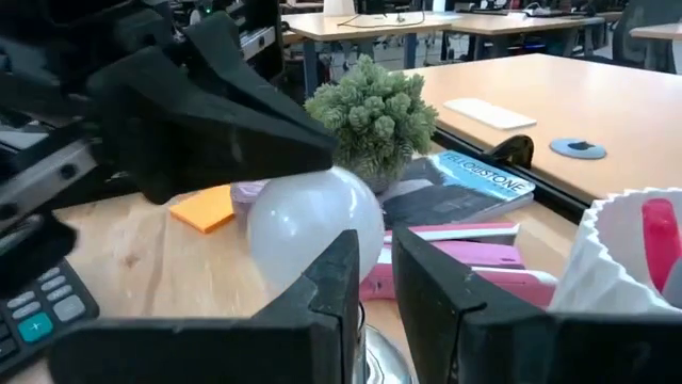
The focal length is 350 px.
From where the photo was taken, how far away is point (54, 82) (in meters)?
0.137

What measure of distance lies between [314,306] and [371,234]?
3.05 inches

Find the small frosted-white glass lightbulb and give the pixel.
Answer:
[315, 225]

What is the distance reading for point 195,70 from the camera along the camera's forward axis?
148mm

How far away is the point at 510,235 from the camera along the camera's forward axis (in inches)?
12.06

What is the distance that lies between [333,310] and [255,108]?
4.06 inches

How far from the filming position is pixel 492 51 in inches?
105.64

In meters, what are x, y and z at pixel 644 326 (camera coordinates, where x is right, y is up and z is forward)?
(0.030, -0.014, 0.034)

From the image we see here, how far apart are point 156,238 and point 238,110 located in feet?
0.994

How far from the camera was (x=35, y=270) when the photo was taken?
0.125 meters

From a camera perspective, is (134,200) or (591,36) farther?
(591,36)

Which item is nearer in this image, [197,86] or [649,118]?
[197,86]

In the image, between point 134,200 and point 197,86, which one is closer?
point 197,86

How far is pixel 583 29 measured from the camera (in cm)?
255.1

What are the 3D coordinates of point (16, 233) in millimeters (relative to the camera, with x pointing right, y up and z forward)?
(-112, -15, 119)

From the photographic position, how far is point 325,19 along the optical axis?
7.807 feet

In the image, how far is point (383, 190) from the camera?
411mm

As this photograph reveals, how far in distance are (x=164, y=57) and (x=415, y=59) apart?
3691mm
